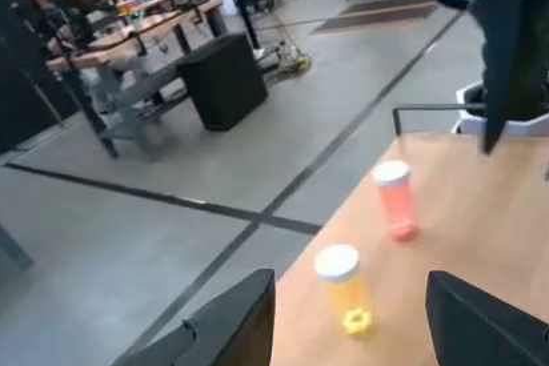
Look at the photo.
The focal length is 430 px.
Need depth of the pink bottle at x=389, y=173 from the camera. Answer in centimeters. Depth: 32.2 centimeters.
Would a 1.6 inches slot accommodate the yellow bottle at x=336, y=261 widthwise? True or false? true
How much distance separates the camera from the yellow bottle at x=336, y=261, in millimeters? 259 millimeters, roughly.
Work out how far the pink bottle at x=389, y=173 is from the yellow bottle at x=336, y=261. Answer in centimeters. approx 9.6 centimeters
